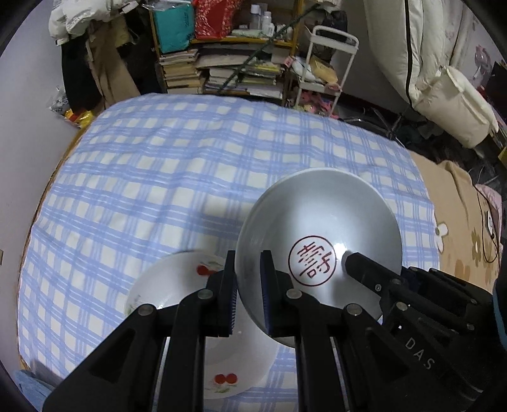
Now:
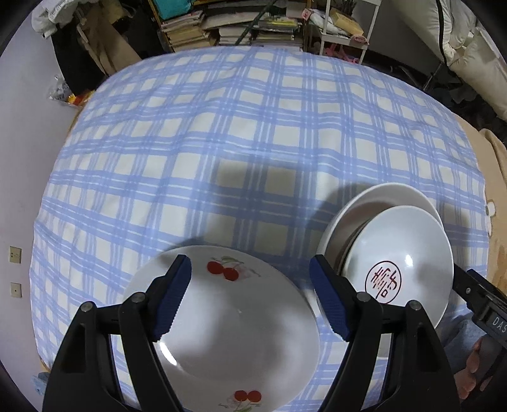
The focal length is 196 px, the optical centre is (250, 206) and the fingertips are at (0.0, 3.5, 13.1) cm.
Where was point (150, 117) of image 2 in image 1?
[153, 154]
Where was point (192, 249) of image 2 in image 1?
[186, 255]
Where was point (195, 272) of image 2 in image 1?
[186, 273]
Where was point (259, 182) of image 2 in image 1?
[235, 213]
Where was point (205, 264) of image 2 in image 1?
[195, 267]
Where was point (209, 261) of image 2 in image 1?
[198, 265]
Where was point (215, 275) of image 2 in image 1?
[202, 275]
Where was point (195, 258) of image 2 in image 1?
[188, 262]
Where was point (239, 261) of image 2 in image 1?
[219, 264]
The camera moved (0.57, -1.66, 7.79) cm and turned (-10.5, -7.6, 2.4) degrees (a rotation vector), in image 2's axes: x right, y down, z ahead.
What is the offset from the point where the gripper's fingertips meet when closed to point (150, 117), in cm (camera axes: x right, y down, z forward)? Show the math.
Match in image 1: (153, 154)
Lens distortion: too large to triangulate
Depth by eye ≈ 23.5 cm
Right of the camera ≈ -14.5 cm
Down from the camera ≈ -12.9 cm
From the fingertips = (right, down, depth) - fingertips = (-14.5, -12.9, 23.5) - (0.0, 3.5, 13.1) = (-14.5, -16.4, 10.4) cm
Between the fingers? no
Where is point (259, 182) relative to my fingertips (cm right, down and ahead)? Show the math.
Match in image 1: (235, 213)
Lens distortion: small
Corrected for the turn = (235, 213) rotated by (10.5, 7.6, -2.4) degrees = (261, 177)
Parallax in y = 177 - 182 = -5 px, too small to triangulate
Depth by eye ≈ 19.4 cm
Right of the camera = (x - centre x) · depth / focal length = (259 - 250) · 19.4 / 196 = 0.9 cm
Down from the camera = (y - centre y) · depth / focal length = (182 - 206) · 19.4 / 196 = -2.4 cm
From the fingertips = (right, down, depth) - fingertips = (0.9, -2.4, 19.4) - (0.0, 3.5, 13.1) = (0.9, -5.9, 6.3) cm
Between the fingers? no
